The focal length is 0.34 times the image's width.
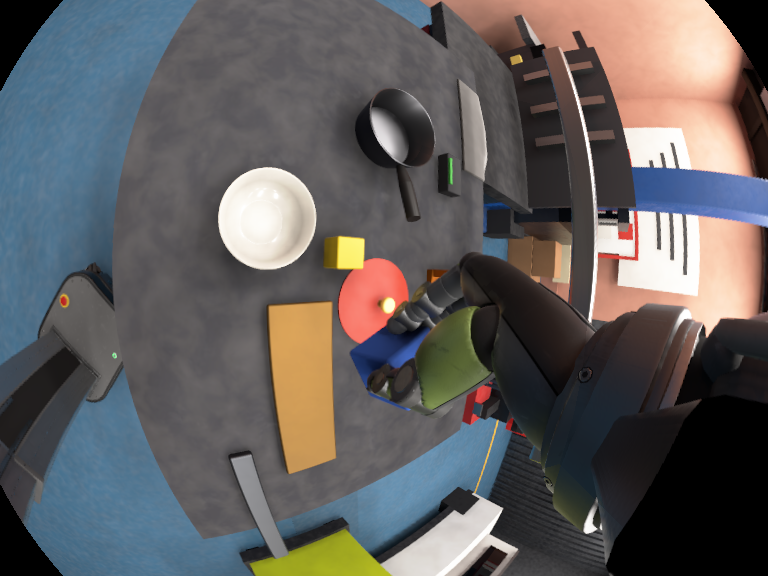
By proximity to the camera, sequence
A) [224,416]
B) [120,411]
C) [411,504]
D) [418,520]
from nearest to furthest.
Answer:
[224,416] → [120,411] → [411,504] → [418,520]

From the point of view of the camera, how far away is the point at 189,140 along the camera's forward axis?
225 mm

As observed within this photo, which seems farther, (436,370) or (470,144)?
(470,144)

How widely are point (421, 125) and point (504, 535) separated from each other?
763.0 cm

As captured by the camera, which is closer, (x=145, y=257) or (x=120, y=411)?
(x=145, y=257)

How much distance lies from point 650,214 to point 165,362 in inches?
177.53

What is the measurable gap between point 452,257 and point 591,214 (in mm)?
335

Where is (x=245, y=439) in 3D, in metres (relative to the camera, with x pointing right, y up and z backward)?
(-0.211, -0.230, -0.310)

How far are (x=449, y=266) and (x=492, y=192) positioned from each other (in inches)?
17.62

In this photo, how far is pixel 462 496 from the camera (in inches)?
107.66

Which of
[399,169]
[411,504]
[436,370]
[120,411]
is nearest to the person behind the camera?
[436,370]

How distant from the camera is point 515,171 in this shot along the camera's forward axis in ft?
2.93

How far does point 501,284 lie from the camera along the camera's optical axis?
9.1 centimetres

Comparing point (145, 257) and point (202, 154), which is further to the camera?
point (202, 154)

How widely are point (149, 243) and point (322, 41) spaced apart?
43.0cm

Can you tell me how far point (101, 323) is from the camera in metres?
0.51

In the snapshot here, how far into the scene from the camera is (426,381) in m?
0.10

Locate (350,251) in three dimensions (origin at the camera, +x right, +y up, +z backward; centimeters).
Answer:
(-4.6, 5.0, -35.2)

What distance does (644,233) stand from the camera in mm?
2230

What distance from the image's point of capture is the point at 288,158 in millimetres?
318

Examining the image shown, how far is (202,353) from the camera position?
27.1 centimetres

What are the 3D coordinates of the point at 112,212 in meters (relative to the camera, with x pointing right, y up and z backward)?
(-1.148, 0.319, -0.630)

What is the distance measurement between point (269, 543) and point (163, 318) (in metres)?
0.49
